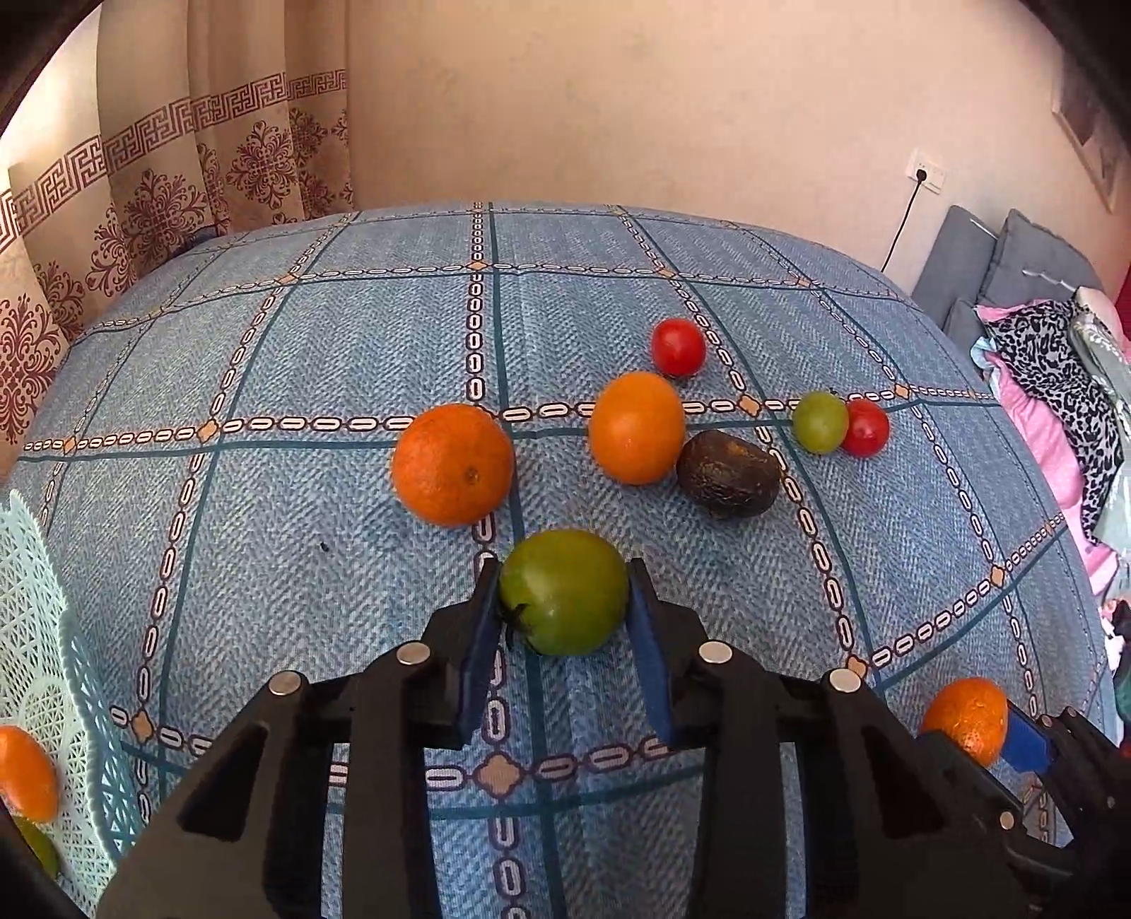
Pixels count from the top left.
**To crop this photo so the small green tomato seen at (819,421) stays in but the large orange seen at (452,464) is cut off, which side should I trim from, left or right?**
Left.

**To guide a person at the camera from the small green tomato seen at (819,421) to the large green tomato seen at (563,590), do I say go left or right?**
Left.

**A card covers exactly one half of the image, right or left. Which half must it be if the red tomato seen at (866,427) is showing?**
Left.

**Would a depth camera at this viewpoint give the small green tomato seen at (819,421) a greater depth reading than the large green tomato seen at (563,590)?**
Yes.

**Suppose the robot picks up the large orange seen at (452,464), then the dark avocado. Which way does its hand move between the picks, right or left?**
Right.

